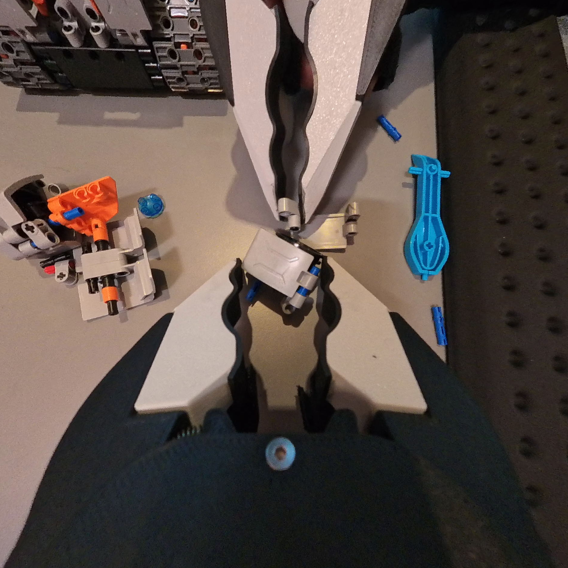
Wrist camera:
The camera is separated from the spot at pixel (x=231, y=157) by 7.1 inches.
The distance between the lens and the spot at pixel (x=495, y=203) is 6.2 inches.
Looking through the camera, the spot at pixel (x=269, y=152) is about 5.2 inches away.
